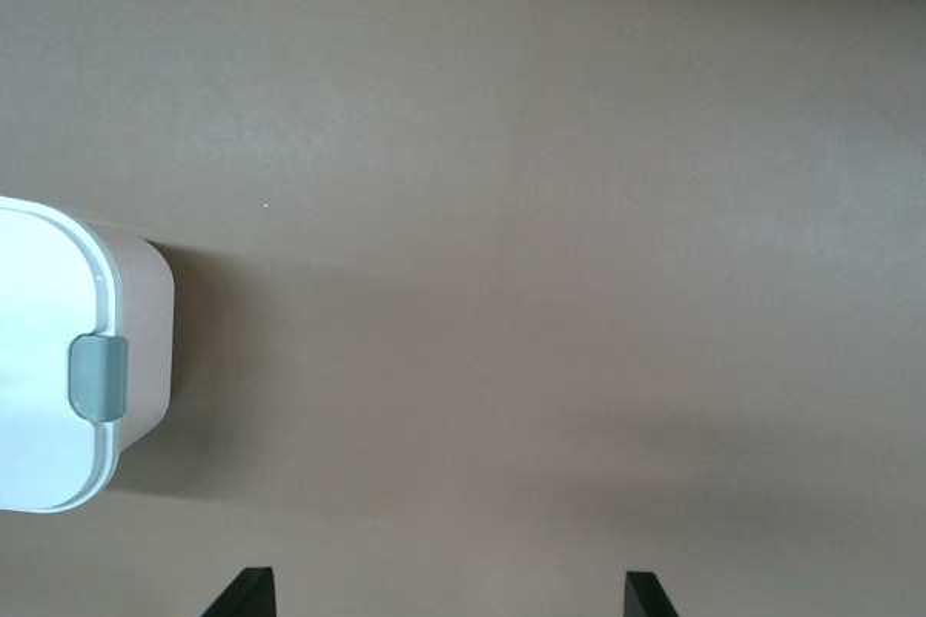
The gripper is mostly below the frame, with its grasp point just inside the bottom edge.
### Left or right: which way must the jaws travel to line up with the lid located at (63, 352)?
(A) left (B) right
A

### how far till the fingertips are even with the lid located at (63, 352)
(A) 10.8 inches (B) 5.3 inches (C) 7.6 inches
A

